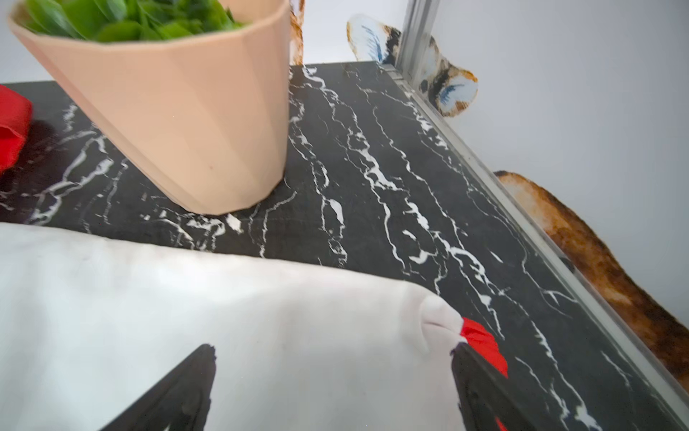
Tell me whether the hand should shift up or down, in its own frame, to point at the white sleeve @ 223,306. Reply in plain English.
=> Move down.
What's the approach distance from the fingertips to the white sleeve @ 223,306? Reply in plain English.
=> 5.1 centimeters ahead.
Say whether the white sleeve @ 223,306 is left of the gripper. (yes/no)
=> Yes.
